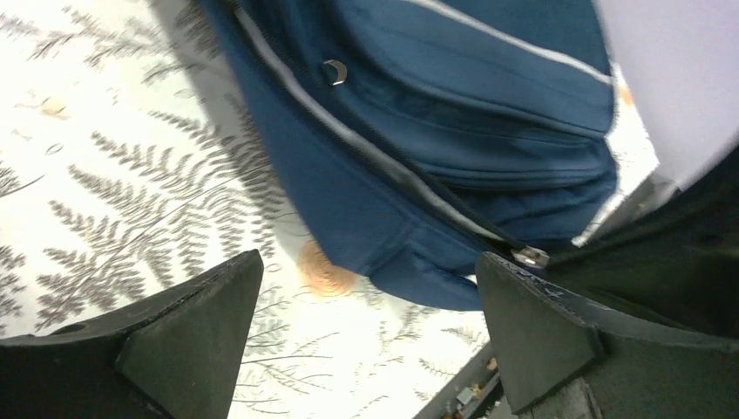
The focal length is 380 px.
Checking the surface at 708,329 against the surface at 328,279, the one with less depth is the surface at 708,329.
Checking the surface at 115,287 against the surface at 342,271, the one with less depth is the surface at 115,287.
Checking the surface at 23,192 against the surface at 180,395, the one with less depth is the surface at 180,395.
